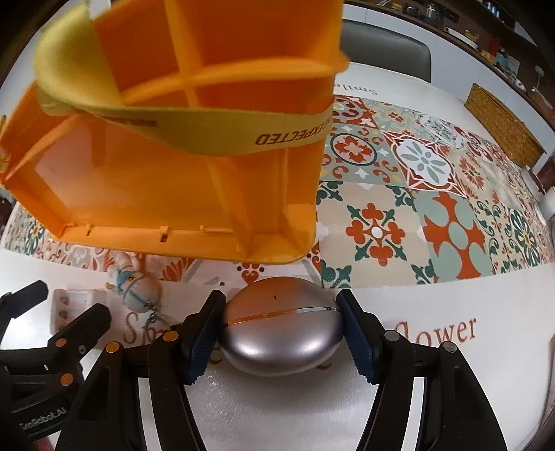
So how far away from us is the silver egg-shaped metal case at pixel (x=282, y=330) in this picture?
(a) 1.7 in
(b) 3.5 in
b
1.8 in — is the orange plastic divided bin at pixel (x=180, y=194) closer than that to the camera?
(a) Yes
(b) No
b
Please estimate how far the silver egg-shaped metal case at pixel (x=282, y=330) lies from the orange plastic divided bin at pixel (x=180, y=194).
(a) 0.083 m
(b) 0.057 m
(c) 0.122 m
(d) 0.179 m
a
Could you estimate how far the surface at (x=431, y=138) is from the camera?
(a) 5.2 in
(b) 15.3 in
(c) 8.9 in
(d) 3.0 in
c
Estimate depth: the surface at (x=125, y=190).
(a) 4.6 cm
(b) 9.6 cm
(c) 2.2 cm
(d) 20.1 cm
b
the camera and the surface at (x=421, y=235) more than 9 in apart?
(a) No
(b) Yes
a
